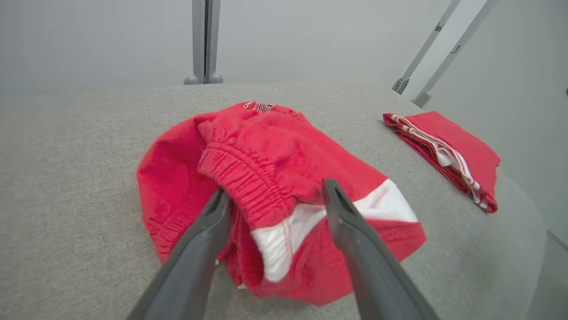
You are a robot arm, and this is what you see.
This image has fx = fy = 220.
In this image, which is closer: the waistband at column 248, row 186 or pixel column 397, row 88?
The waistband at column 248, row 186 is closer.
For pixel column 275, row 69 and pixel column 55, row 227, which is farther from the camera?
Pixel column 275, row 69 is further away.
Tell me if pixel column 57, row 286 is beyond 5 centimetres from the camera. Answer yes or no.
Yes
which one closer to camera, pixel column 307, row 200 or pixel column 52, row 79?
It looks like pixel column 307, row 200 is nearer.
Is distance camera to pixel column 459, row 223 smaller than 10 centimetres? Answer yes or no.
No
